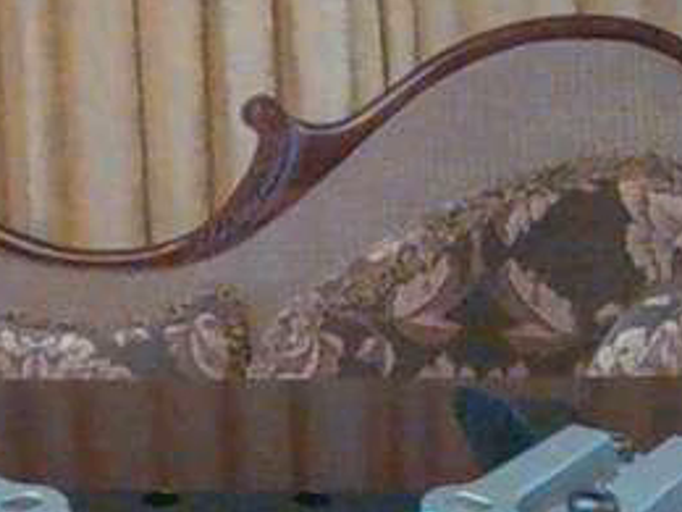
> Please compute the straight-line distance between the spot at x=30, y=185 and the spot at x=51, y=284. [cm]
around 62 cm
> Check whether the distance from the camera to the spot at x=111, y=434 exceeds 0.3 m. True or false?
true
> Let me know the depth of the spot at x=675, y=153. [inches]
around 68 in
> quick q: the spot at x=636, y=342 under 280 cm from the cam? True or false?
true
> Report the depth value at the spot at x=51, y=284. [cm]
around 177 cm
